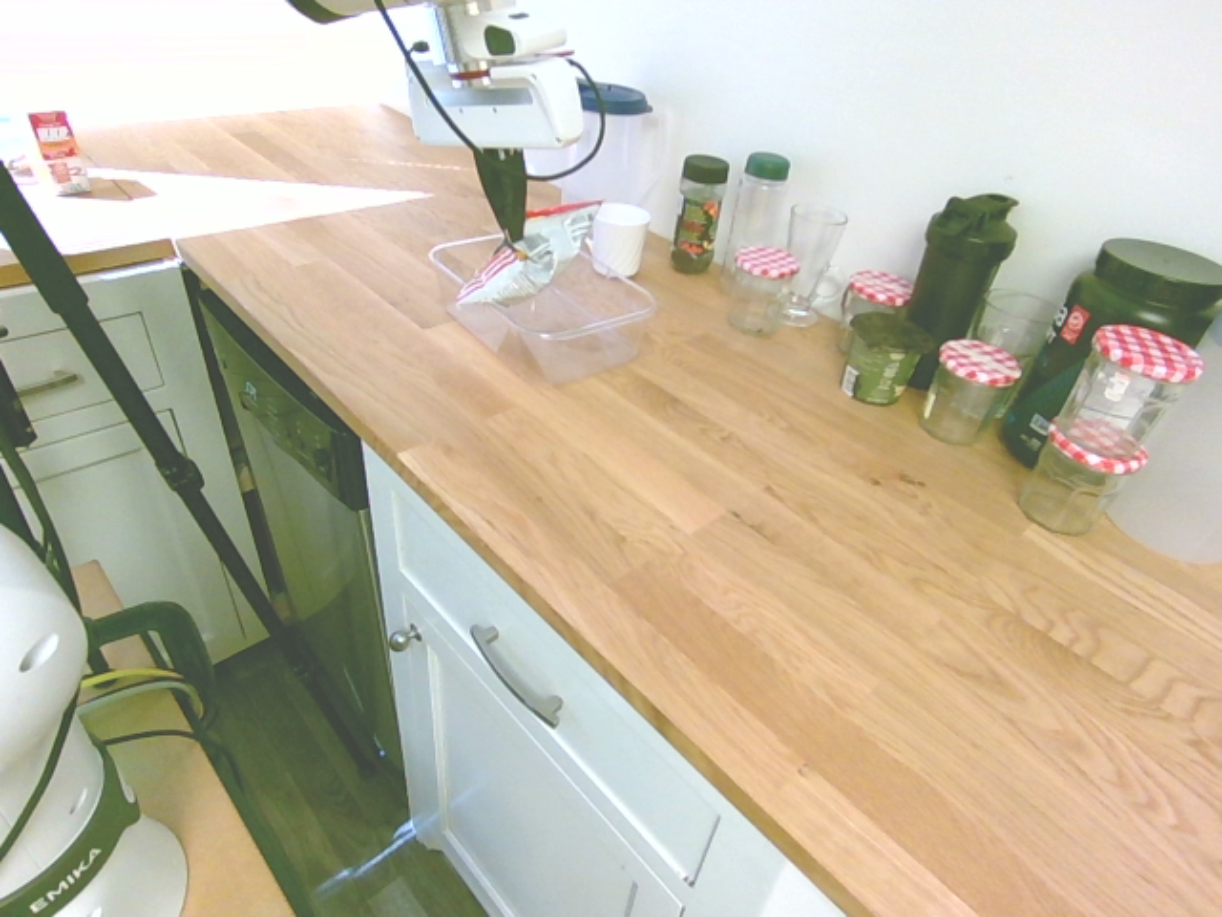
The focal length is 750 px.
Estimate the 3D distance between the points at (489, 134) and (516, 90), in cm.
5.6
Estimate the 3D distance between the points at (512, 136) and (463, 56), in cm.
7.9
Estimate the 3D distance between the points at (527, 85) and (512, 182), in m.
0.101
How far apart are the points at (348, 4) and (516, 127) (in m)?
0.168
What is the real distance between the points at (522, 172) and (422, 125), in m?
0.117
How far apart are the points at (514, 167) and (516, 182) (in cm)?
1.6
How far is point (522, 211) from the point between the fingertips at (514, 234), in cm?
2.8
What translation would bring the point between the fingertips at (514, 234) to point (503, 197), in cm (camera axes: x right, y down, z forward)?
-0.8, -2.7, -3.3
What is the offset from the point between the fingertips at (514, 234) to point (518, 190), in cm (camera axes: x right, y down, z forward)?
0.8, -3.4, -3.5
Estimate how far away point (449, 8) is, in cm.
64.9
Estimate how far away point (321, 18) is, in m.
0.617
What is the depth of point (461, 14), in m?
0.649
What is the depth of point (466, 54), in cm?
66.6
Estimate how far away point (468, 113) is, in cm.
72.8
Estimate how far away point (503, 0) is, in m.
0.656
